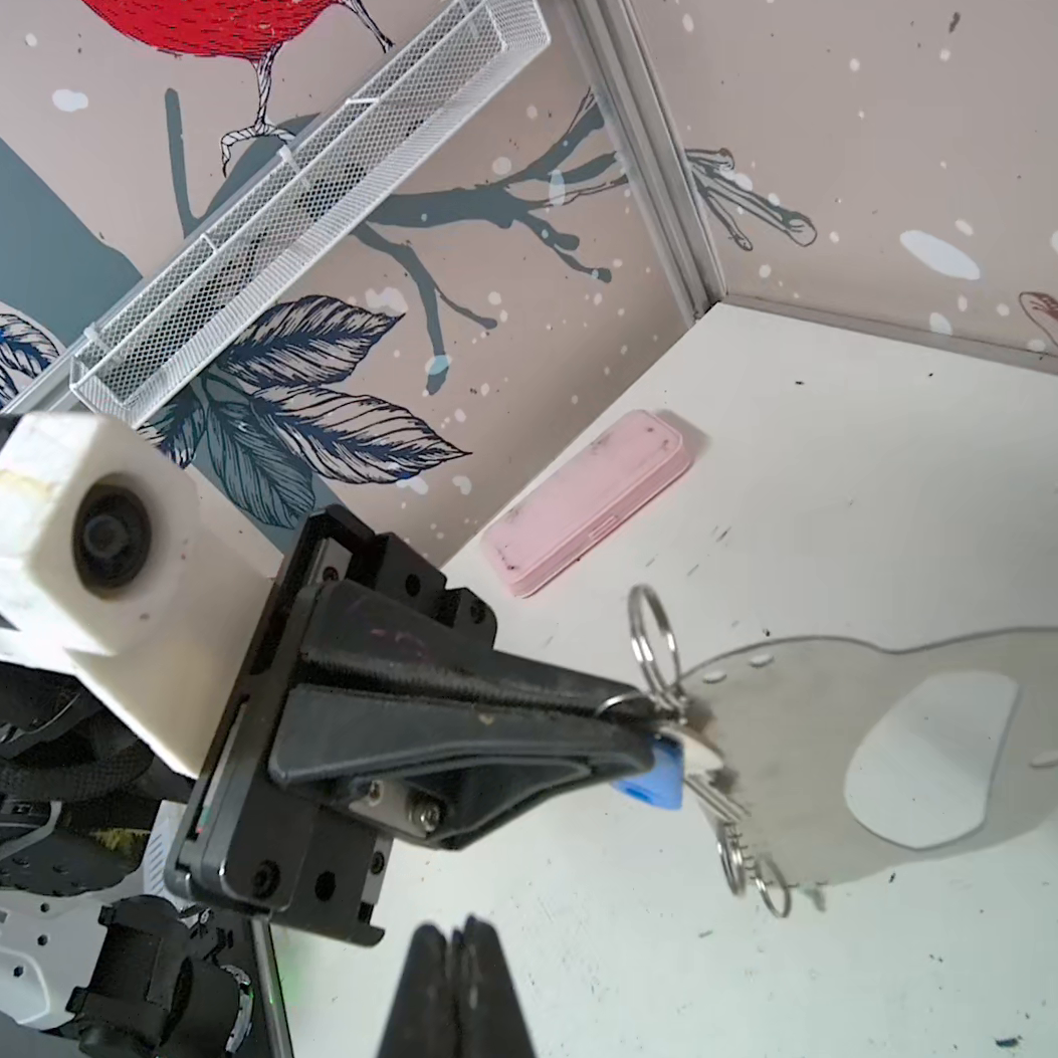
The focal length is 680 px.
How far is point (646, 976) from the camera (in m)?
0.40
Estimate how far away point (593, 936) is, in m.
0.43
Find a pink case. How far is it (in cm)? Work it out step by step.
Pixel: (635, 456)
Opposite edges: (497, 572), (673, 428)
Size in the image = √((673 − 497)² + (572 − 428)²) = 227 px
Actual size ≈ 20.2 cm
Depth = focal length × actual size / size in the image = 680 × 20.2 / 227 = 60.5 cm
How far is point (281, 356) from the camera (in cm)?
65.9
